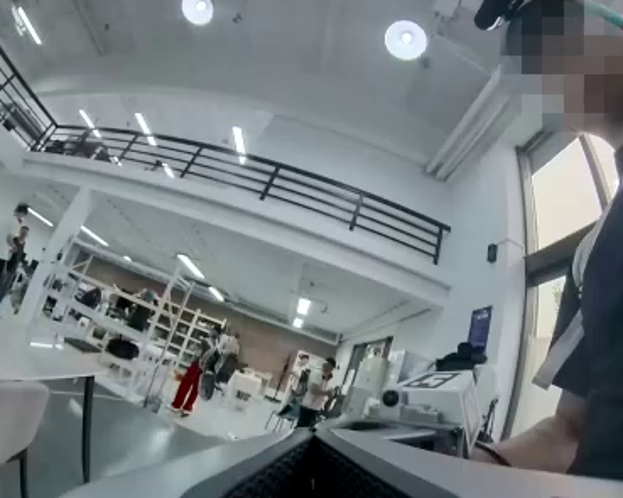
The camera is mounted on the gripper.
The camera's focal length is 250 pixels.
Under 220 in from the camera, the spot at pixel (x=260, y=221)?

Yes.

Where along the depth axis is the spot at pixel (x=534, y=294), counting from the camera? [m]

2.047 m.

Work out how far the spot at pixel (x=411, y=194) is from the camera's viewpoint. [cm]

402.3 cm.

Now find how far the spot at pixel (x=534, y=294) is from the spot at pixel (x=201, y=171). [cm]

457.0 cm.

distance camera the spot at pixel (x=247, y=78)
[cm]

424.0 cm.

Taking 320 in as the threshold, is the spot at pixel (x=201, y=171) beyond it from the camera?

No.

